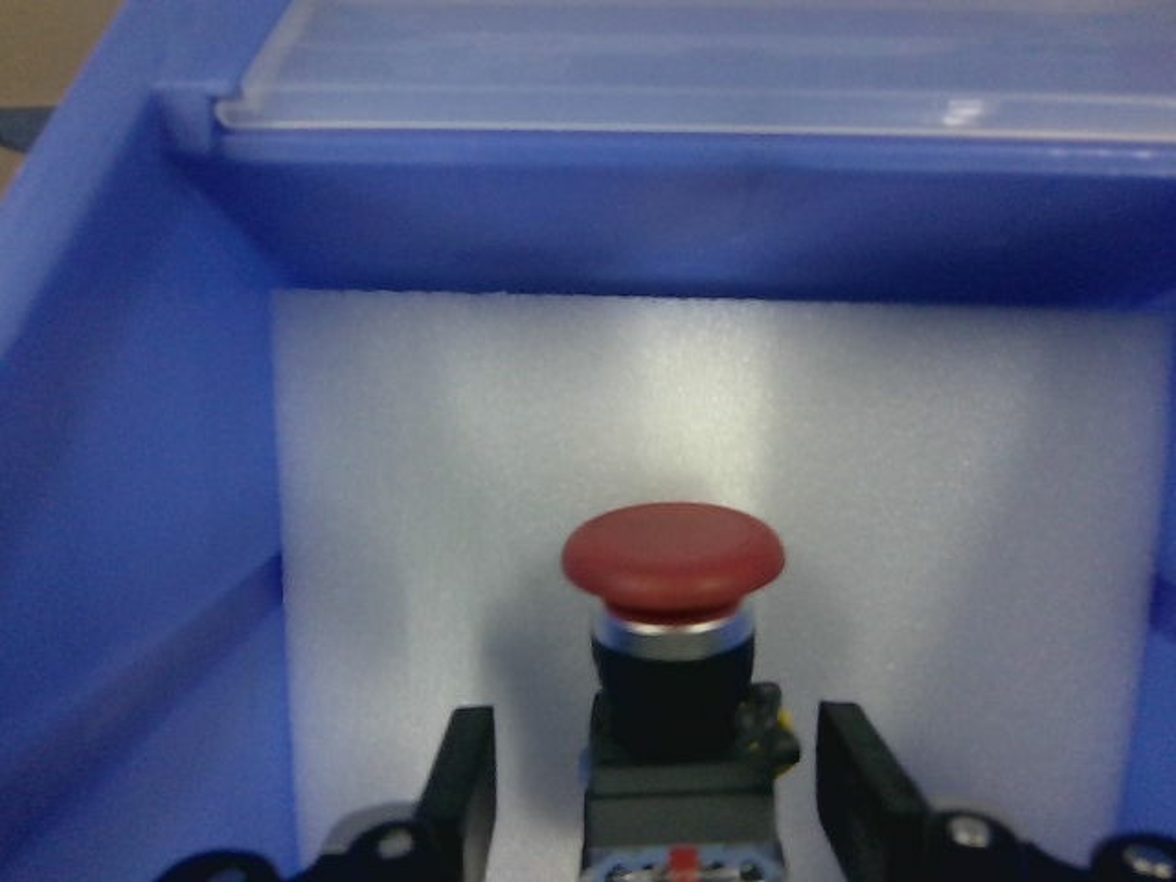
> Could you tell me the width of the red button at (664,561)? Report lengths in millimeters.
38 mm
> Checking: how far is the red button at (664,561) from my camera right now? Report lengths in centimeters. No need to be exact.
14 cm
